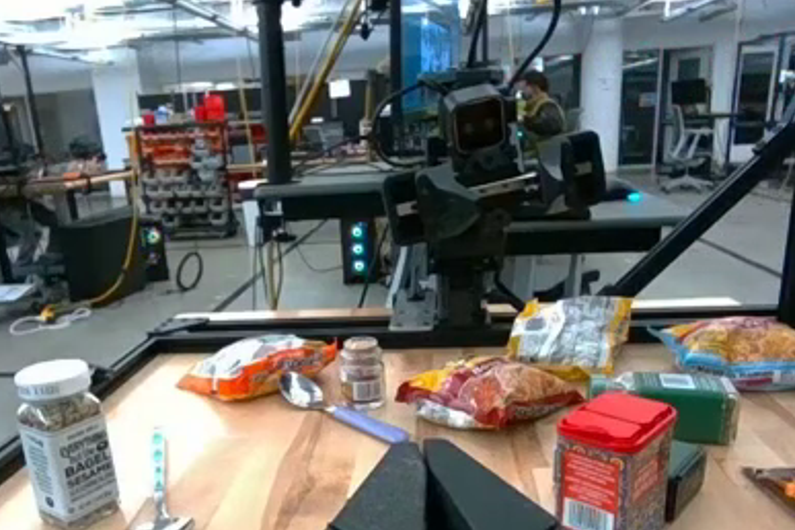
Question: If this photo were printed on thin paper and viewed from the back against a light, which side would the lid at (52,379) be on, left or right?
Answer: right

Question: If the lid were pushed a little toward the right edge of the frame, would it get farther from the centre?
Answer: no

